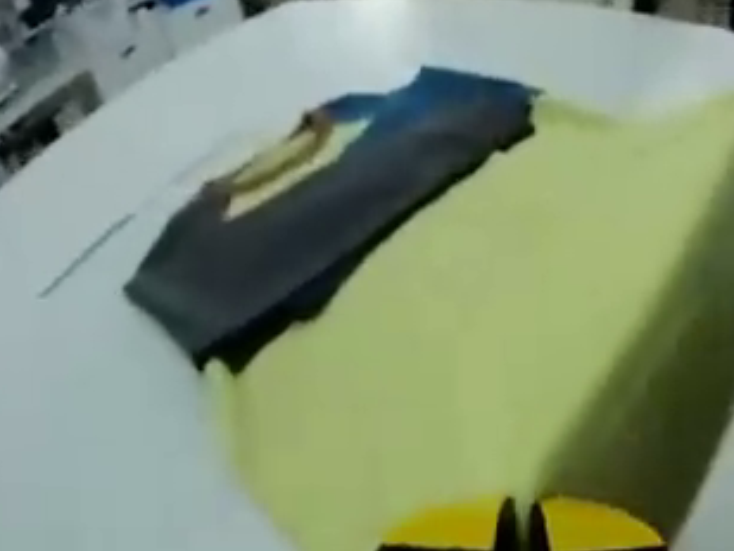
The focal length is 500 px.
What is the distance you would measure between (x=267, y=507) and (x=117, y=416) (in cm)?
13.1

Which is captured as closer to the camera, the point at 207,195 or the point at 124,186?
the point at 207,195

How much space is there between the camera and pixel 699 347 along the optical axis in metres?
0.194

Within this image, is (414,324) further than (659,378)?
Yes

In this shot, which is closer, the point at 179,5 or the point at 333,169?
the point at 333,169

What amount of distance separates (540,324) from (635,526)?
132mm

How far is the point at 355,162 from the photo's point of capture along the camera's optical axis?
37.6 cm

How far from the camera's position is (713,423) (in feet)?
0.549

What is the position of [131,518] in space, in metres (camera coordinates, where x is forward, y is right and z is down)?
(0.222, -0.132, 0.120)

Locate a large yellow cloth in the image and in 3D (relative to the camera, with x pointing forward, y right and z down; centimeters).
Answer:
[497,319], at (22.4, 5.9, 2.0)

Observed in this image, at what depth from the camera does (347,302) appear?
0.920ft

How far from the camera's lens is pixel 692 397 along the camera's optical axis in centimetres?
17.9

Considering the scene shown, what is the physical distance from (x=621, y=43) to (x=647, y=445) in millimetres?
472

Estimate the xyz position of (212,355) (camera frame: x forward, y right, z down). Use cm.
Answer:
(27.8, -9.0, 4.4)

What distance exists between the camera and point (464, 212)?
30.8cm

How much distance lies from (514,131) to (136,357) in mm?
312

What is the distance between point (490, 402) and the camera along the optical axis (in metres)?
0.187

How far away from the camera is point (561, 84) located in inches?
16.46
